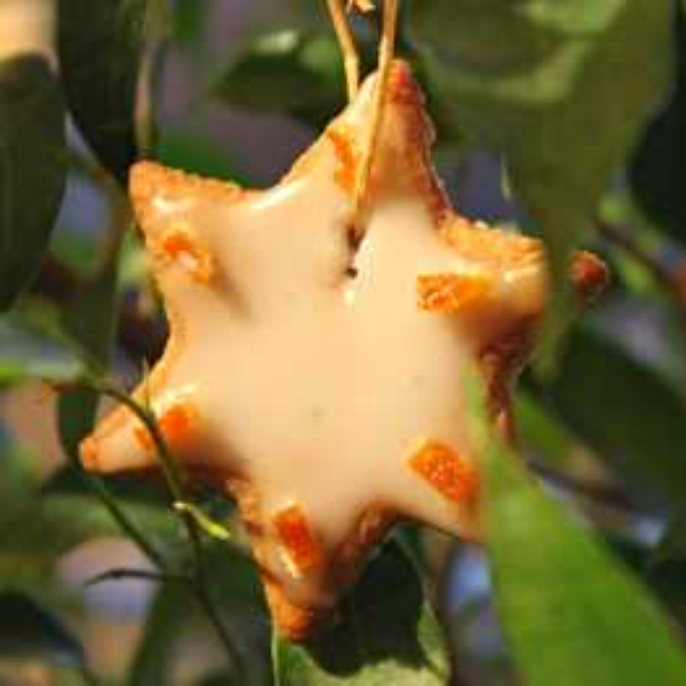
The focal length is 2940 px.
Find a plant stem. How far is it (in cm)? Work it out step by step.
Pixel: (181, 512)
Opposite edges: (100, 379), (243, 674)
Size in pixels = √((243 - 100)² + (674 - 379)²) = 328 px
True size ≈ 4.5 cm
Distance from the camera = focal length × true size / size in pixels = 2940 × 4.5 / 328 = 40.3 cm
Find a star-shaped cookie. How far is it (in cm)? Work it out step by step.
Pixel: (332, 345)
Opposite edges: (280, 632), (400, 63)
Size in pixels = √((400 - 280)² + (632 - 63)²) = 582 px
True size ≈ 7.2 cm
Distance from the camera = focal length × true size / size in pixels = 2940 × 7.2 / 582 = 36.4 cm
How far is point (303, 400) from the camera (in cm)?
36.1
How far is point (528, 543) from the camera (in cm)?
29.5
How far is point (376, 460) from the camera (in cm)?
36.2
